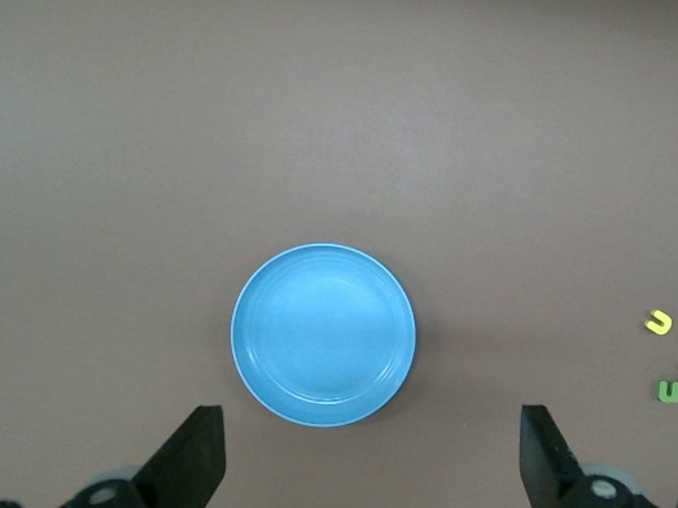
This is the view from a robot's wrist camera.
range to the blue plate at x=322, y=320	55.6 centimeters
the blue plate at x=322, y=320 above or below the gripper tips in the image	above
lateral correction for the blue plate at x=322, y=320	left
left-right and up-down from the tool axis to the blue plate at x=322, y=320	left: 8.3 centimeters, then down: 7.7 centimeters
